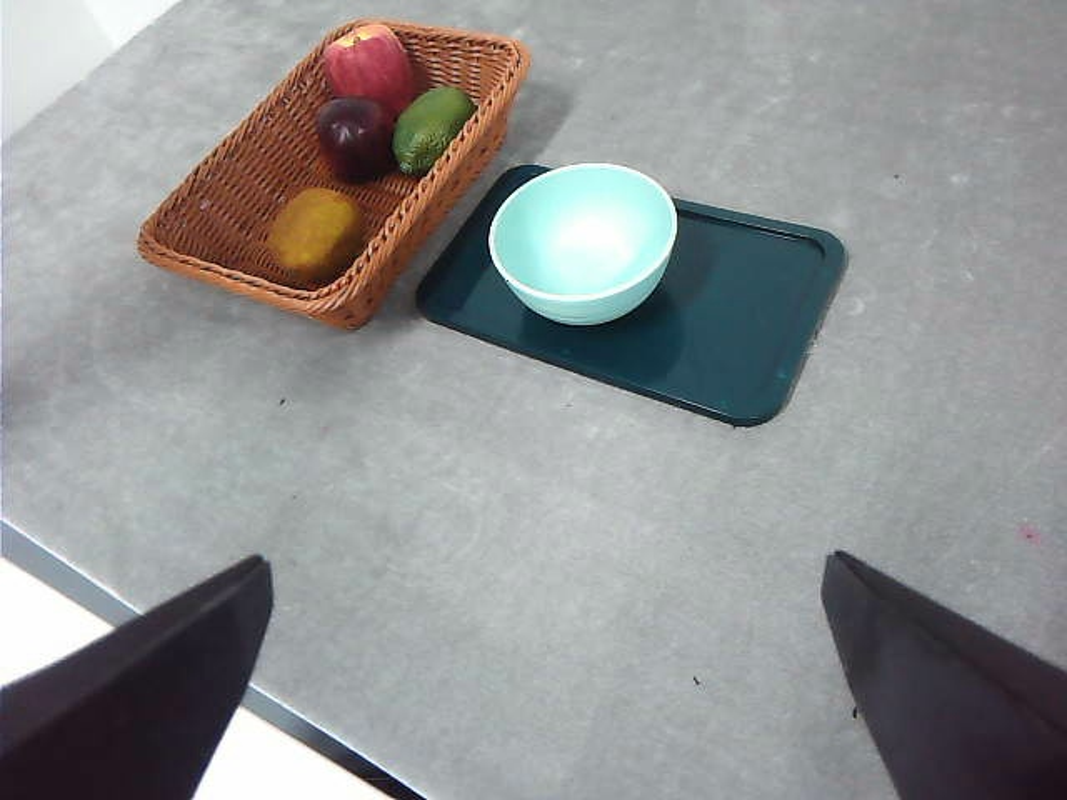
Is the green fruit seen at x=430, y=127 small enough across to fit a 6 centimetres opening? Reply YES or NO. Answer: YES.
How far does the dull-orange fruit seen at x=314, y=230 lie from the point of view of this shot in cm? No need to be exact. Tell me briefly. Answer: It's about 52 centimetres away.
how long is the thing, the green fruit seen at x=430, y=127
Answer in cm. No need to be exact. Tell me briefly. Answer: 7 centimetres, roughly.
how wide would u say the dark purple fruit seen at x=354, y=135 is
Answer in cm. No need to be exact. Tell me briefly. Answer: Best guess: 5 centimetres.
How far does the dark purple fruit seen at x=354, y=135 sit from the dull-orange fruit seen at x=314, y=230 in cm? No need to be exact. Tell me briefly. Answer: Close to 9 centimetres.
